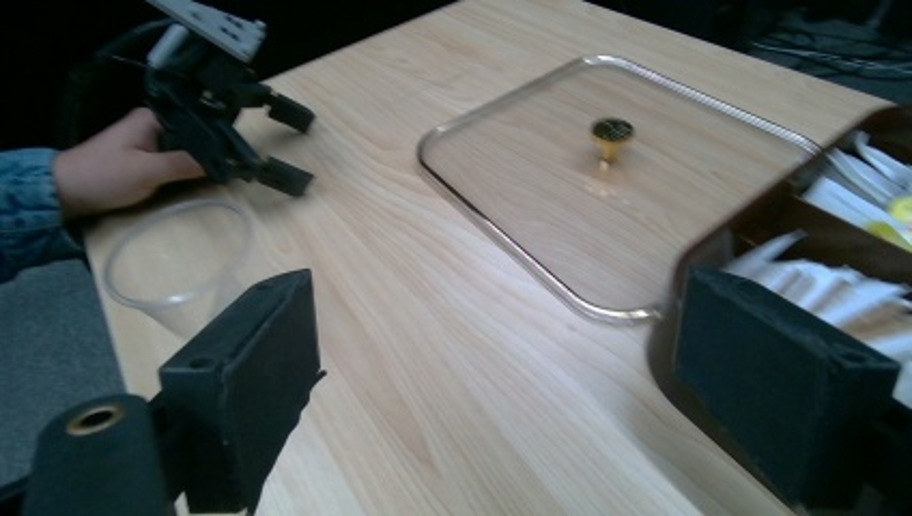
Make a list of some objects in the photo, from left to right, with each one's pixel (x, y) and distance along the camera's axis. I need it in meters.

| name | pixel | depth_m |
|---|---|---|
| clear tray | [523, 164] | 0.386 |
| gold knob | [609, 134] | 0.357 |
| brown box | [801, 403] | 0.078 |

